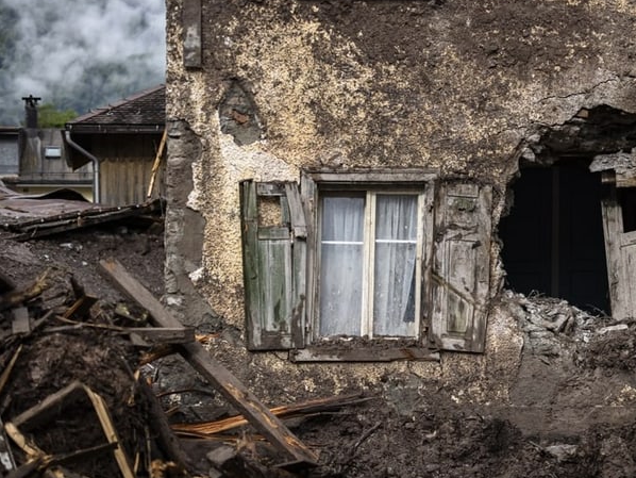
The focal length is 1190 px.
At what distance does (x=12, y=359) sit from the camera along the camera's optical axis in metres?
6.78

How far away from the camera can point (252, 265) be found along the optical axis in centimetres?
926

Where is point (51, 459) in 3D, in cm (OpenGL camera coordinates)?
(-139, -115, -630)

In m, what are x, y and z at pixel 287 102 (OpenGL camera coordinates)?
(-0.24, 1.07, -9.30)

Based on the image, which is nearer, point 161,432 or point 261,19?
point 161,432

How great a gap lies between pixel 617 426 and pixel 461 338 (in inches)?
55.1

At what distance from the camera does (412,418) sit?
30.4 ft

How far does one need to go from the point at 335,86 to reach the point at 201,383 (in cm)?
255

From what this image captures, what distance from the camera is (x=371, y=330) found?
9435 mm

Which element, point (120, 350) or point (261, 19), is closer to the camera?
point (120, 350)

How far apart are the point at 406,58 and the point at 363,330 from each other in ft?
7.15

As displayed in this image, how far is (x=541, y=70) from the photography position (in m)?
9.25

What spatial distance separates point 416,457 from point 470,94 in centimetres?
283

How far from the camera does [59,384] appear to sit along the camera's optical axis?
6.80 meters

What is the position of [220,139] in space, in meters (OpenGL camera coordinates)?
(-0.76, 0.78, -9.31)

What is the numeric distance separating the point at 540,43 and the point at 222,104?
2551 millimetres

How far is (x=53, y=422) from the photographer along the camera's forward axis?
6.72 meters

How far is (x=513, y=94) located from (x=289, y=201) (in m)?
1.95

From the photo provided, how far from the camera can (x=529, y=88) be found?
9258 mm

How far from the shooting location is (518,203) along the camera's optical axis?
1371 cm

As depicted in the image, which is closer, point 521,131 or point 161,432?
point 161,432
